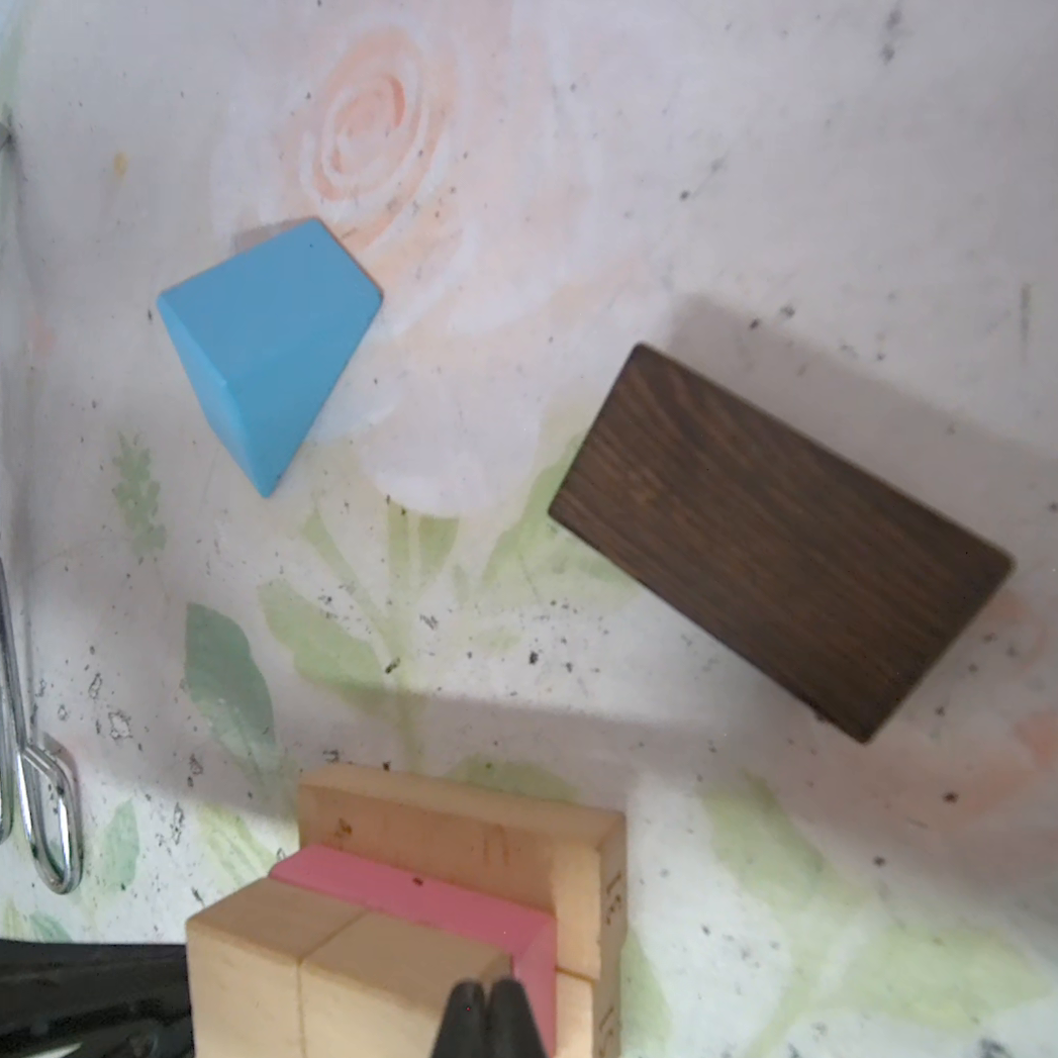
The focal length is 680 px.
Please compute the straight-line distance between the rectangular dark brown bar near 838,581 and the pink bar near 325,871. No need to be exact.
Answer: Approximately 108 millimeters.
Please, the length of the rectangular dark brown bar near 838,581? No need to be exact.
Answer: About 58 millimeters, I think.
The rectangular dark brown bar near 838,581 or the light blue block: which one is nearer the camera?
Answer: The rectangular dark brown bar is the nearer one.
